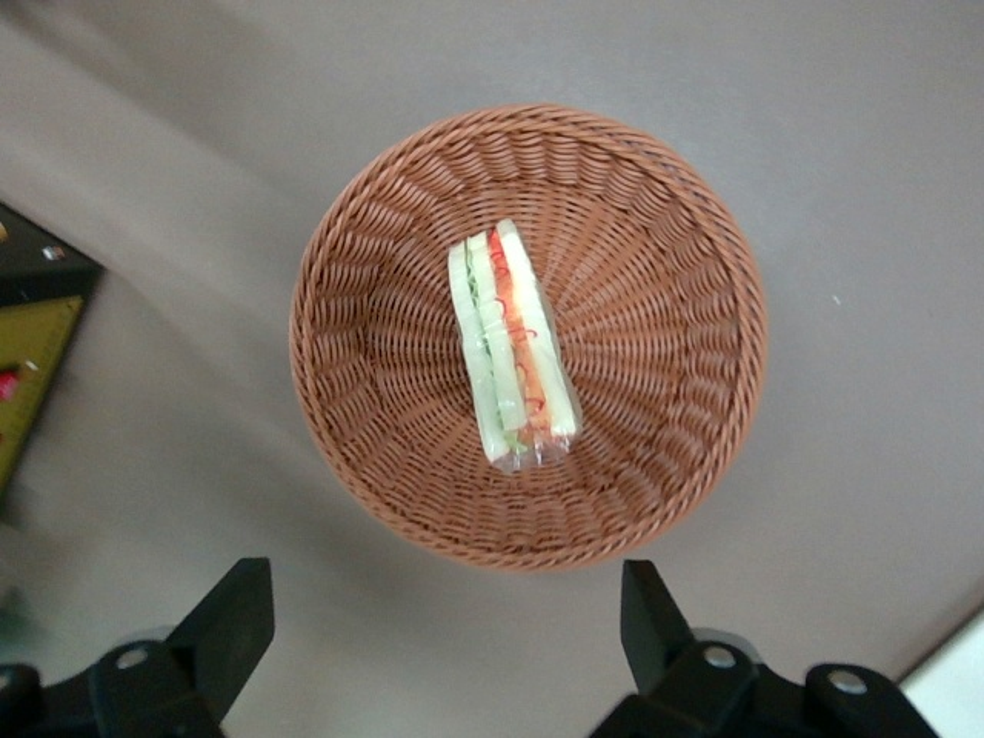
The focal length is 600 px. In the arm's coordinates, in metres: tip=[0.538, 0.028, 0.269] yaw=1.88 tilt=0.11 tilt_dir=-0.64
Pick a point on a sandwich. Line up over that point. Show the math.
Sandwich: pixel (512, 346)
Where the gripper would land: (495, 413)
Gap right in the image ~ 0.008 m
Gap up in the image ~ 0.030 m
Image right, in the arm's axes = (cos(yaw), sin(yaw)) = (cos(1.88), sin(1.88)) = (-0.304, 0.953)
Image up, in the arm's axes = (-sin(yaw), cos(yaw)) = (-0.953, -0.304)
Move = gap right * image right + gap up * image up = 0.008 * (-0.304, 0.953) + 0.030 * (-0.953, -0.304) = (-0.031, -0.001) m
New position = tip + move = (0.538, 0.028) + (-0.031, -0.001) = (0.507, 0.027) m
Distance to move = sqrt((-0.031)**2 + (-0.001)**2) = 0.031 m
Lined up before moving (within 0.02 m)? 0.031 >= 0.02, so no
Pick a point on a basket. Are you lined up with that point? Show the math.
Basket: pixel (354, 423)
Where the gripper would land: (495, 413)
Gap right in the image ~ -0.105 m
Gap up in the image ~ -0.036 m
Image right, in the arm's axes = (cos(yaw), sin(yaw)) = (cos(1.88), sin(1.88)) = (-0.304, 0.953)
Image up, in the arm's axes = (-sin(yaw), cos(yaw)) = (-0.953, -0.304)
Move = gap right * image right + gap up * image up = -0.105 * (-0.304, 0.953) + (-0.036) * (-0.953, -0.304) = (0.066, -0.089) m
New position = tip + move = (0.538, 0.028) + (0.066, -0.089) = (0.604, -0.061) m
Distance to move = sqrt(0.066**2 + (-0.089)**2) = 0.111 m
Lined up (within 0.02 m)? 0.111 >= 0.02, so no
